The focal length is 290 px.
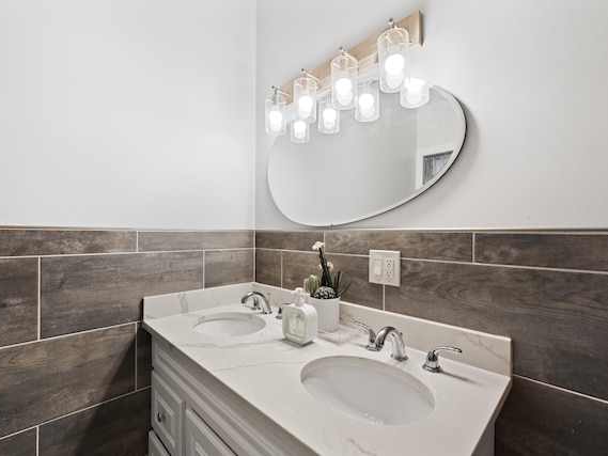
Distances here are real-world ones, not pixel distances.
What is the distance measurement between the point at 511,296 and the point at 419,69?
74cm

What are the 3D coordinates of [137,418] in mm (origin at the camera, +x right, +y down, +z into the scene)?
(-665, 762, 1174)

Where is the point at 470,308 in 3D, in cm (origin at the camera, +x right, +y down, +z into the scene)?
(47, 23, 78)

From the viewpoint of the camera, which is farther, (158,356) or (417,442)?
(158,356)

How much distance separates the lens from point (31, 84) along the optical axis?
96cm

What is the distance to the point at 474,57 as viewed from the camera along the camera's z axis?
0.80 metres

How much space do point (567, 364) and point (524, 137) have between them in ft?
1.83

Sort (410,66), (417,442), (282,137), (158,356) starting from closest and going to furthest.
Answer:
1. (417,442)
2. (410,66)
3. (158,356)
4. (282,137)

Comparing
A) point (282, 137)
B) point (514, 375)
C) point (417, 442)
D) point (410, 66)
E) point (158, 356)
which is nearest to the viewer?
point (417, 442)

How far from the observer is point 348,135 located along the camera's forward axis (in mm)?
1138

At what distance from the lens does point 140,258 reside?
1.17m

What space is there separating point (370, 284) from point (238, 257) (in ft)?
2.42

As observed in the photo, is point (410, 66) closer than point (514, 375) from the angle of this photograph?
No

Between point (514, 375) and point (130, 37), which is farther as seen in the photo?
point (130, 37)

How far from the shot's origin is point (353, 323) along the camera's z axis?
3.47ft

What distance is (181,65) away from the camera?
51.0 inches

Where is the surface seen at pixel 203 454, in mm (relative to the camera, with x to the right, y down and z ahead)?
(-275, 623, 798)

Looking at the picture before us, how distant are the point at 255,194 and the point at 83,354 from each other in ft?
3.15

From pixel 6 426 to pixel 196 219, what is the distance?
34.7 inches

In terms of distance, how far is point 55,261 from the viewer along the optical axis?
39.1 inches

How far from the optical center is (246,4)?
1547 millimetres

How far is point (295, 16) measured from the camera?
1.36m

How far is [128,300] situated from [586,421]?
56.3 inches
